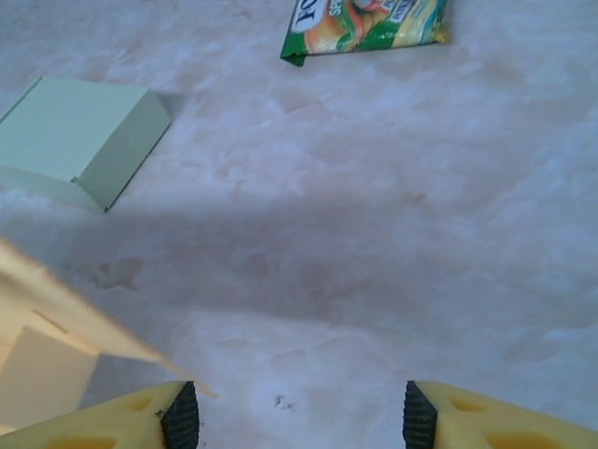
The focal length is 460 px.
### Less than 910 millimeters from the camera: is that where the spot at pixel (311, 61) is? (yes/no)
Yes

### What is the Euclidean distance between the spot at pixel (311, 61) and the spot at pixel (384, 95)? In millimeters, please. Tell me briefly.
approx 87 millimeters

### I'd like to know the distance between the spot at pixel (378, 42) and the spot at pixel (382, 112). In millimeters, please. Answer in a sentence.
It's about 70 millimeters.

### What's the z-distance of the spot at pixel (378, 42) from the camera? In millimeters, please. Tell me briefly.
Around 386 millimeters.

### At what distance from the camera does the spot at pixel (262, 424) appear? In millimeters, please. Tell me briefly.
Roughly 252 millimeters.

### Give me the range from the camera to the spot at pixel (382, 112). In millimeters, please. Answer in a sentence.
It's roughly 359 millimeters from the lens.

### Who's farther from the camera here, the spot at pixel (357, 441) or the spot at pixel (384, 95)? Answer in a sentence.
The spot at pixel (384, 95) is further away.

